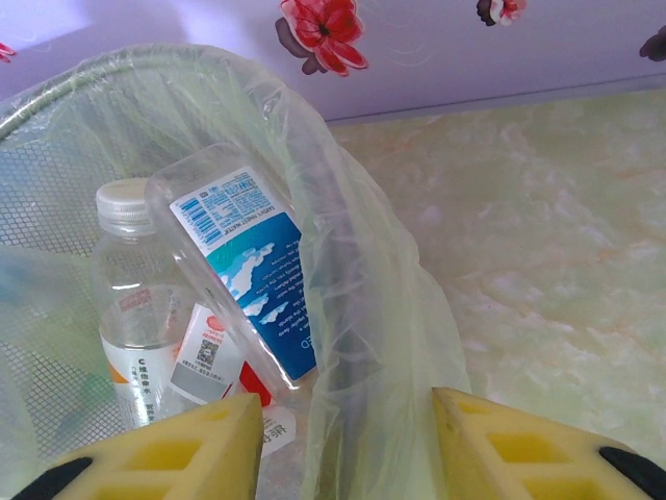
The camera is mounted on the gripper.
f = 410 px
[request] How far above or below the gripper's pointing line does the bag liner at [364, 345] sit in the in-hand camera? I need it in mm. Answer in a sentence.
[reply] In the gripper frame, the vertical correction needed to align with the bag liner at [364, 345] is 20 millimetres up.
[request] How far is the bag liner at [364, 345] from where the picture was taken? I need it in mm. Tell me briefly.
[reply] The bag liner at [364, 345] sits 83 millimetres from the camera.
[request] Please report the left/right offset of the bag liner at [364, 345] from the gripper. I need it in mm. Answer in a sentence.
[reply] Measured left/right from the fingertips, the bag liner at [364, 345] sits 4 millimetres to the right.
